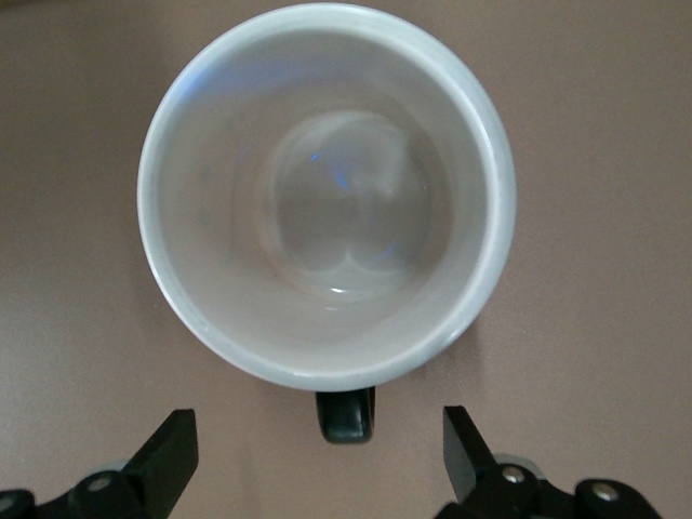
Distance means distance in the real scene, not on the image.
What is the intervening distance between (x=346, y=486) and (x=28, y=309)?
7.11 inches

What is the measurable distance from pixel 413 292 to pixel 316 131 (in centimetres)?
8.4

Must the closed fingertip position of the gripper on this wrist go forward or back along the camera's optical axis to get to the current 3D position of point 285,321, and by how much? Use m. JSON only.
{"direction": "back", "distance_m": 0.031}

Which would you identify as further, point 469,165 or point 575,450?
point 575,450

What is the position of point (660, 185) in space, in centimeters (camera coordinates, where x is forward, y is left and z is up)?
(17.6, -13.3, 3.2)

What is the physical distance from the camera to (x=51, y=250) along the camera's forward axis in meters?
0.20

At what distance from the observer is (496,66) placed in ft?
0.58

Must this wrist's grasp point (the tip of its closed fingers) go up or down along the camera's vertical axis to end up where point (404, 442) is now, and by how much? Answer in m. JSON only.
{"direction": "down", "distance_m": 0.027}

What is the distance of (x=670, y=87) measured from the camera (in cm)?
17.2

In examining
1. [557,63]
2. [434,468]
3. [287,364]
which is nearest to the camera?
[287,364]

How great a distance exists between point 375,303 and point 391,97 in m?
0.08

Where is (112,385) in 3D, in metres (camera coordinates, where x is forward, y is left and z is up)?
(0.208, 0.118, -0.062)

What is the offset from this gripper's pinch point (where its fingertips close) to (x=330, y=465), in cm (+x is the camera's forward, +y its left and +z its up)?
(3.9, -0.2, -4.0)

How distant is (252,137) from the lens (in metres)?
0.16

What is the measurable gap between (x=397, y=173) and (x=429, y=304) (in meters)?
0.09

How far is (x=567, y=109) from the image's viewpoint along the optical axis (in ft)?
0.58

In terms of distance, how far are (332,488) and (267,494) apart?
0.03m

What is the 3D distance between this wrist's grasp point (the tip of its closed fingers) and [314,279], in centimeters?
5.9

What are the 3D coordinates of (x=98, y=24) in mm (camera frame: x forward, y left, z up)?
(189, 114, 108)

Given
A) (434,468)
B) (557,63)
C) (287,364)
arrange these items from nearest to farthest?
(287,364), (557,63), (434,468)

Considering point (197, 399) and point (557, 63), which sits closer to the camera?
point (557, 63)

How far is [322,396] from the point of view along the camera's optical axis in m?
0.13

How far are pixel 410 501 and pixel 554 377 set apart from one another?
0.09 metres

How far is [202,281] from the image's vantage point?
4.85 inches

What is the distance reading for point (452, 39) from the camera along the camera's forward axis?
0.18m

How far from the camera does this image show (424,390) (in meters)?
0.20
